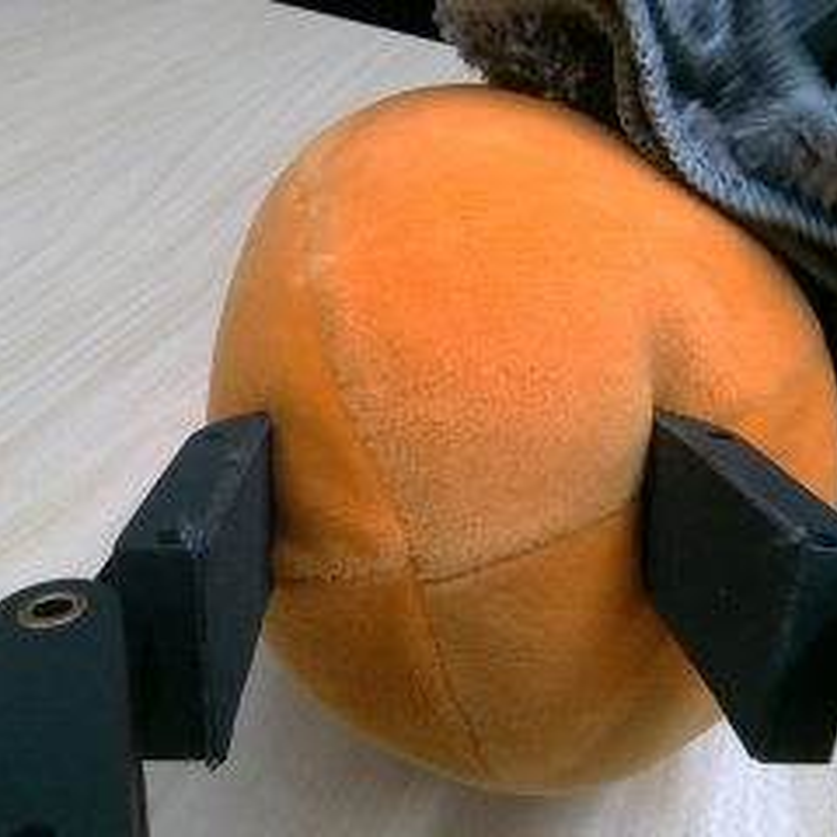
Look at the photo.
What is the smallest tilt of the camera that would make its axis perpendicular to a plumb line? approx. 45 deg
